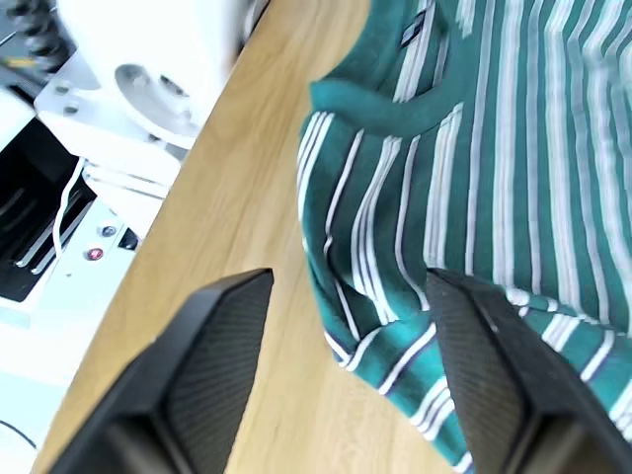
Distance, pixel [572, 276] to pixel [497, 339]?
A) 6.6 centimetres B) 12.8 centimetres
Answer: B) 12.8 centimetres
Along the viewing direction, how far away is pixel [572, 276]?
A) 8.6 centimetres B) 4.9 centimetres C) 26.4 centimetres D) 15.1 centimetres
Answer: D) 15.1 centimetres
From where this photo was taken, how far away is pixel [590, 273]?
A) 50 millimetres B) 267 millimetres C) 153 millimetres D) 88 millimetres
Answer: C) 153 millimetres
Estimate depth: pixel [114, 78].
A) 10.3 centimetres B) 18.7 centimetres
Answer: B) 18.7 centimetres
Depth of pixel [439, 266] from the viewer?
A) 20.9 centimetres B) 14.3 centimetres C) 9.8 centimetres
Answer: B) 14.3 centimetres
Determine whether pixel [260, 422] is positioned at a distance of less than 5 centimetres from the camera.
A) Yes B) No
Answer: B) No
